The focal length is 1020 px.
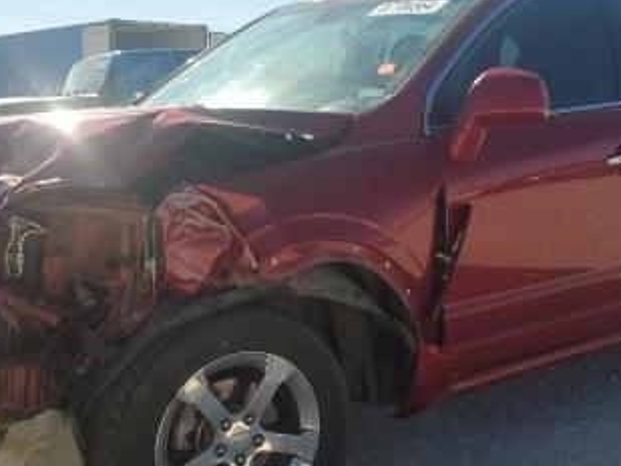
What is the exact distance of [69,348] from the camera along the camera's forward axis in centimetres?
300

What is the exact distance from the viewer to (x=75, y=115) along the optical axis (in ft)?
11.5

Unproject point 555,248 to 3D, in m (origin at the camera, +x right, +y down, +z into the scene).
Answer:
(0.93, 0.06, 3.87)

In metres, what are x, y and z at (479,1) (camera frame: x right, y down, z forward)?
(0.64, -0.88, 3.89)

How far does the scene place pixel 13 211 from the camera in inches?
116

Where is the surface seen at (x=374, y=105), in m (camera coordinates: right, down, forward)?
(0.22, -0.44, 3.53)

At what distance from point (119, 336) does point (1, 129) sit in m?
0.92

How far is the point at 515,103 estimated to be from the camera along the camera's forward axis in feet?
11.0

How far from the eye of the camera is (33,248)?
297cm

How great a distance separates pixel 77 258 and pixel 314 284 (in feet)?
2.43

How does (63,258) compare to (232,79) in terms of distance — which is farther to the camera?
(232,79)

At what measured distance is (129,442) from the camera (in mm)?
2878

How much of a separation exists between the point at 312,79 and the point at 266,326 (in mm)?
1221

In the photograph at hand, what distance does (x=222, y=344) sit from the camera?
2991 millimetres

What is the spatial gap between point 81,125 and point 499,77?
136cm

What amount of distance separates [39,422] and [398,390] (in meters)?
1.25

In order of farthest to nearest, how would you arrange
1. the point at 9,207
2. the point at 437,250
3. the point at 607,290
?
the point at 607,290, the point at 437,250, the point at 9,207

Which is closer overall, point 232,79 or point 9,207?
point 9,207

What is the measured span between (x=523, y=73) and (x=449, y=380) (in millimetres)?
1103

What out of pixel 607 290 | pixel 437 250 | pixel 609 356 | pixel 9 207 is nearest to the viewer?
pixel 9 207

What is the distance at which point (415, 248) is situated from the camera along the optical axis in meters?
3.41

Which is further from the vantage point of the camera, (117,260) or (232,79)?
(232,79)

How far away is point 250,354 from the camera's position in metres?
3.07
